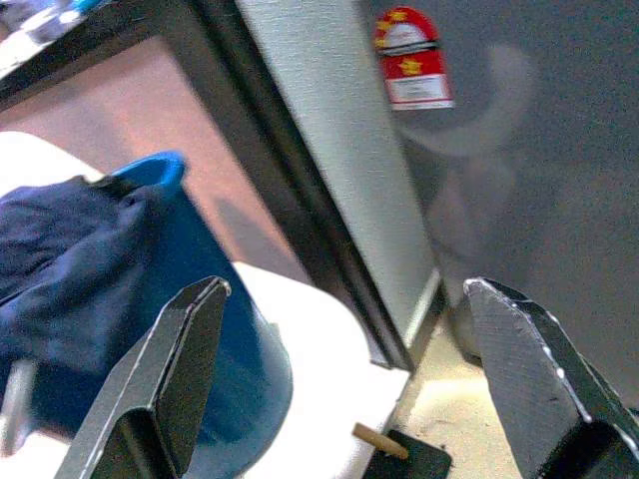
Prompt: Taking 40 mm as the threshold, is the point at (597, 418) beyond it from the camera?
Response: Yep

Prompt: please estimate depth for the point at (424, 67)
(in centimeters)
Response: It's about 51.1 cm away.

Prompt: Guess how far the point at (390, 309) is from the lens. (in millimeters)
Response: Roughly 830 mm.

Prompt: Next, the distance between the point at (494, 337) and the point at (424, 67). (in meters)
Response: Straight line: 0.487 m.

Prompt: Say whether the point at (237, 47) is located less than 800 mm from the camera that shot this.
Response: Yep

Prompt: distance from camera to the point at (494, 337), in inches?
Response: About 3.8 in from the camera.

